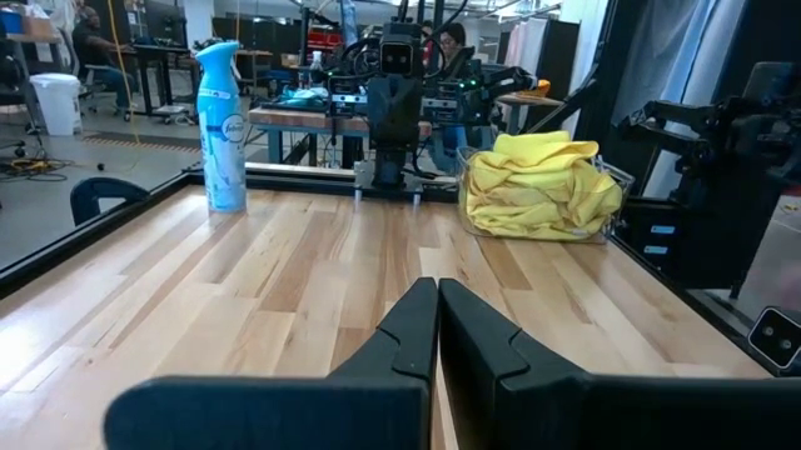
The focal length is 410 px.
Query: Quick check: width of the yellow towel at <541, 195> (cm)? Tell me briefly.
Result: That'd be about 22.3cm.
